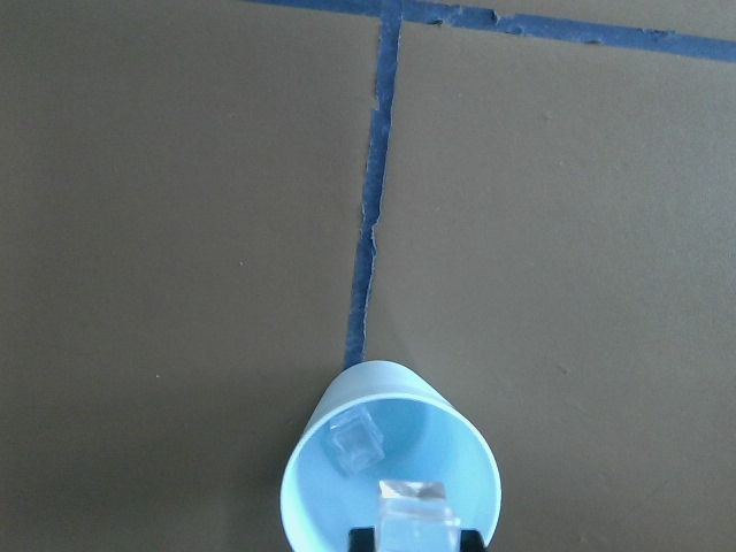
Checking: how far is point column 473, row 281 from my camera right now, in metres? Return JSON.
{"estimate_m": 0.263}

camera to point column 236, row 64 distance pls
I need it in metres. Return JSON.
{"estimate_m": 0.248}

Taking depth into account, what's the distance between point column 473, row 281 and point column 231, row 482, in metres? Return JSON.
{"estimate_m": 0.158}

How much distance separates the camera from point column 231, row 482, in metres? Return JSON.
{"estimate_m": 0.268}

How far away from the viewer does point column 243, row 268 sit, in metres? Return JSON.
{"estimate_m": 0.258}

